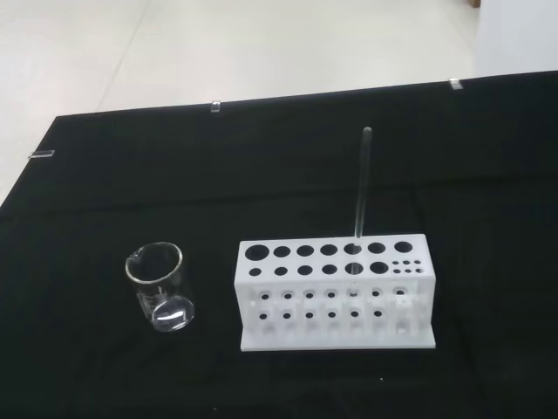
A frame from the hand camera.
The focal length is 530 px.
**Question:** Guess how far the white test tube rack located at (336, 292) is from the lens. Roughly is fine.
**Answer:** 62 centimetres

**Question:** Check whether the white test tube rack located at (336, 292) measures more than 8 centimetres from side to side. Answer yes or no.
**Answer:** yes

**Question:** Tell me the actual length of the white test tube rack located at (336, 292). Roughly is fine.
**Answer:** 23 centimetres

